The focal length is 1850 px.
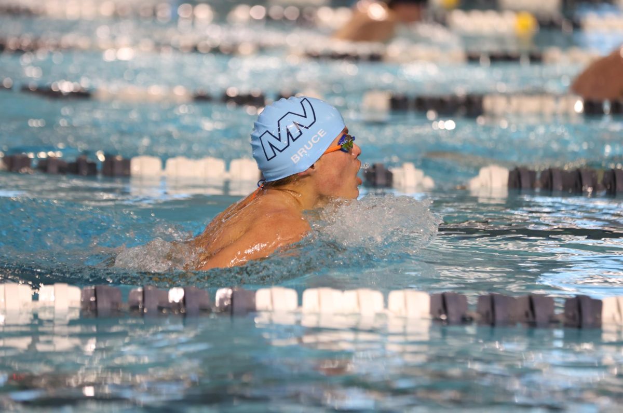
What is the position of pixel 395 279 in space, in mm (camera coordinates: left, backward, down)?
(-283, -6234, 248)

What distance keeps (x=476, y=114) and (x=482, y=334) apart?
33.8 feet

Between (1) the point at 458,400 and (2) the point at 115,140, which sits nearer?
(1) the point at 458,400

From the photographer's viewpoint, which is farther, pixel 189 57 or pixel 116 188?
pixel 189 57

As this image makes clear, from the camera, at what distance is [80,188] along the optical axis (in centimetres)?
1016

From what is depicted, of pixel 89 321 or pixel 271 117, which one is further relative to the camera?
pixel 271 117

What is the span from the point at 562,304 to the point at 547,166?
5.99 m

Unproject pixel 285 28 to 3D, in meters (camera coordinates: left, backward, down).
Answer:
(0.40, -28.70, -2.76)

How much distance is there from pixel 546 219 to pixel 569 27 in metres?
20.8

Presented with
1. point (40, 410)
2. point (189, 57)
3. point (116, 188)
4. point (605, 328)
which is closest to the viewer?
point (40, 410)

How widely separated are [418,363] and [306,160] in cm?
196

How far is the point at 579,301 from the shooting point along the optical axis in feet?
17.8

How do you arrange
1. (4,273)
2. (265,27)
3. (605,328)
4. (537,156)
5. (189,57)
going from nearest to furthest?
(605,328) → (4,273) → (537,156) → (189,57) → (265,27)

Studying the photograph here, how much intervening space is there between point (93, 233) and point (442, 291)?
2.35m

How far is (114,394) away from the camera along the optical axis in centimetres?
423

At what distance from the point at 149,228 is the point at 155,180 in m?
2.85

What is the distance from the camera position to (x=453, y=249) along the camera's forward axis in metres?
7.19

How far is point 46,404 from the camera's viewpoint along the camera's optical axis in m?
4.09

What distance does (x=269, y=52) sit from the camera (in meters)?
23.4

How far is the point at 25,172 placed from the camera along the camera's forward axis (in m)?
11.0

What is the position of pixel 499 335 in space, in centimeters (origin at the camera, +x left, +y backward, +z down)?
(-53, -519, 36)

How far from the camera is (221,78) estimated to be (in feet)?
65.5

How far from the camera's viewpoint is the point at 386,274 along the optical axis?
20.8ft
